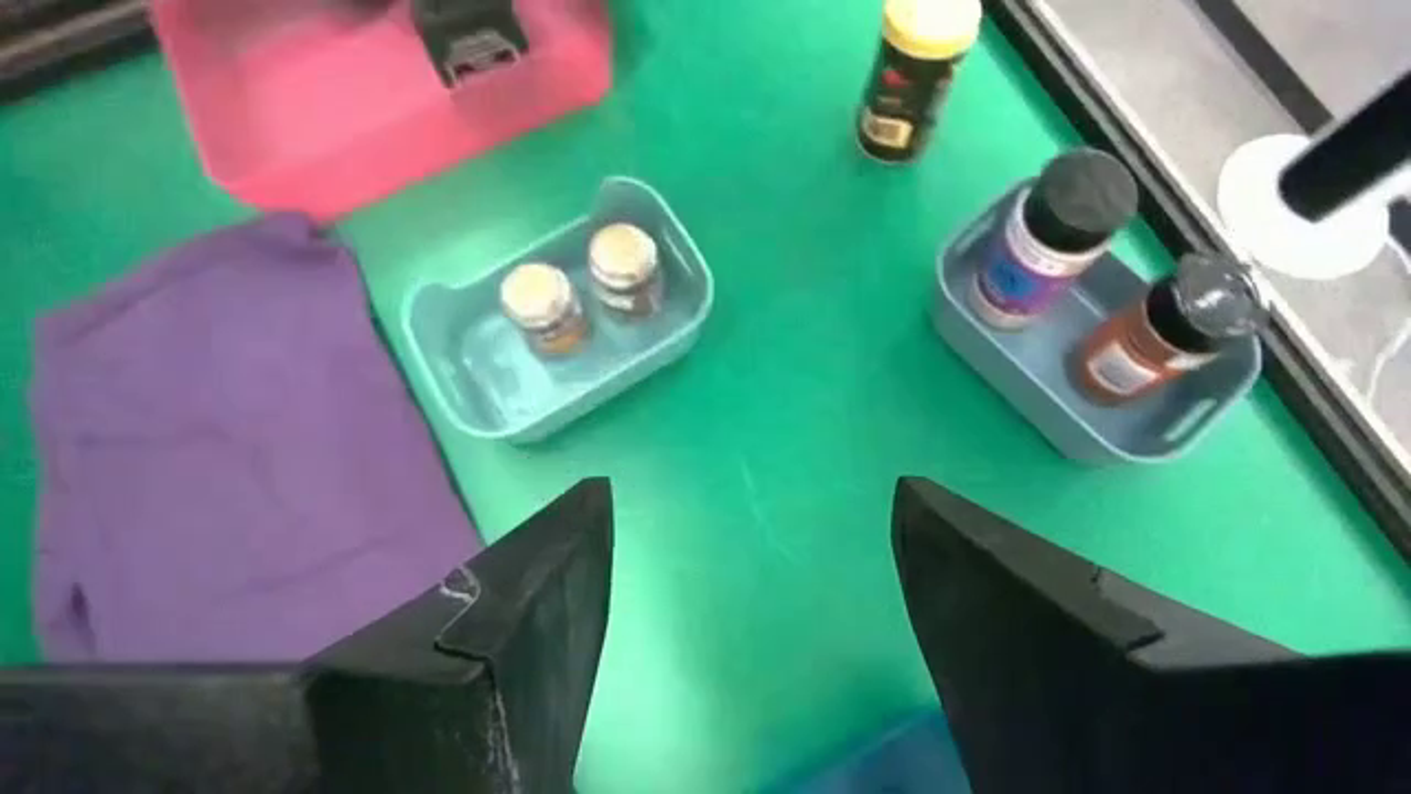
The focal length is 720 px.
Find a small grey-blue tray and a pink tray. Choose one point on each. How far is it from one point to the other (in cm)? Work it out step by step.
Small grey-blue tray: at (512, 393), depth ≈ 42.5 cm
Pink tray: at (325, 117), depth ≈ 49.5 cm
Difference across the image ≈ 24.4 cm
Depth difference = 49.5 - 42.5 = 7.0 cm
Distance = √(difference across the image² + depth difference²) = √(24.4² + 7.0²) = 25.4 cm
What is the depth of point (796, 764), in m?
0.365
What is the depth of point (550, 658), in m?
0.071
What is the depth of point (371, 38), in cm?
51.3
